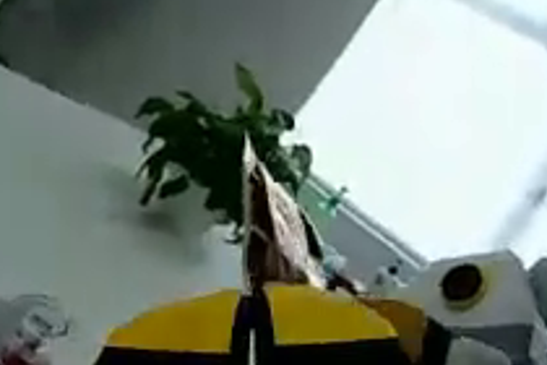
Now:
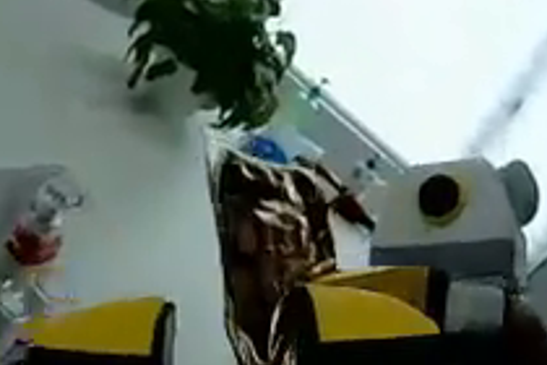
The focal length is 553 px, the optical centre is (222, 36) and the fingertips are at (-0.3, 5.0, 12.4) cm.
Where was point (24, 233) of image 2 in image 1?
[11, 356]
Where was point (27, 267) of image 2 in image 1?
out of view
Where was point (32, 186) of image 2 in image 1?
[16, 315]
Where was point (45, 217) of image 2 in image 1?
[32, 344]
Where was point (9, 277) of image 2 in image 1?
out of view
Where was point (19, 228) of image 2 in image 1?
[6, 351]
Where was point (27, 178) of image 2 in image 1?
[10, 308]
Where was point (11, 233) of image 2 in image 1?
out of view
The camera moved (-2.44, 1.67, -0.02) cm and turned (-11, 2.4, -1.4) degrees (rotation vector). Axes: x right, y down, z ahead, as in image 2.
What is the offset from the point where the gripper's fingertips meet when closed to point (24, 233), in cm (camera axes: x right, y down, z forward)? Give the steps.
Match in image 1: (11, 356)
Lens distortion: too large to triangulate
Depth by eye ~ 29.0 cm
Right of the camera ~ -11.4 cm
Down from the camera ~ 11.4 cm
Offset = (right, down, depth) - fingertips = (-11.4, 11.4, 29.0) - (-0.3, 5.0, 12.4) = (-11.1, 6.4, 16.6) cm
Between the fingers? no
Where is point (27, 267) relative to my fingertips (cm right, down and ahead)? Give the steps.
Match in image 1: out of view, so can't triangulate
Depth by eye ~ 28.9 cm
Right of the camera ~ -11.4 cm
Down from the camera ~ 13.5 cm
Offset = (right, down, depth) - fingertips = (-11.4, 13.5, 28.9) - (-0.3, 5.0, 12.4) = (-11.1, 8.5, 16.5) cm
Between the fingers? no
